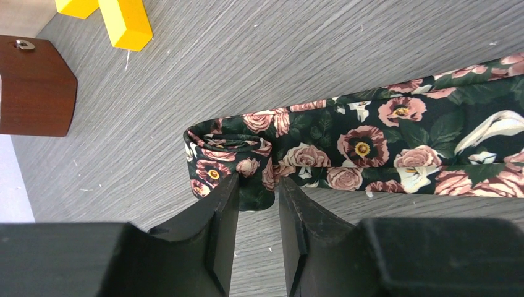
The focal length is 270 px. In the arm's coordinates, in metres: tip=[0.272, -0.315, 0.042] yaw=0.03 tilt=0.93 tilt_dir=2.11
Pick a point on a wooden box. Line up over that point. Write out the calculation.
Wooden box: pixel (39, 83)
Where the gripper would land: (256, 181)
Error right in the image: about -0.282 m
Error up in the image: about 0.076 m
Image right, in the arm's axes = (cos(yaw), sin(yaw)) = (cos(0.03), sin(0.03)) = (1.000, 0.030)
Image up, in the arm's axes = (-sin(yaw), cos(yaw)) = (-0.030, 1.000)
Move = error right * image right + error up * image up = -0.282 * (1.000, 0.030) + 0.076 * (-0.030, 1.000) = (-0.284, 0.068) m
Target = tip + move = (0.272, -0.315) + (-0.284, 0.068) = (-0.012, -0.247) m
Length of the move = sqrt((-0.284)^2 + 0.068^2) = 0.292 m
Already lined up (within 0.02 m)? 0.292 >= 0.02, so no
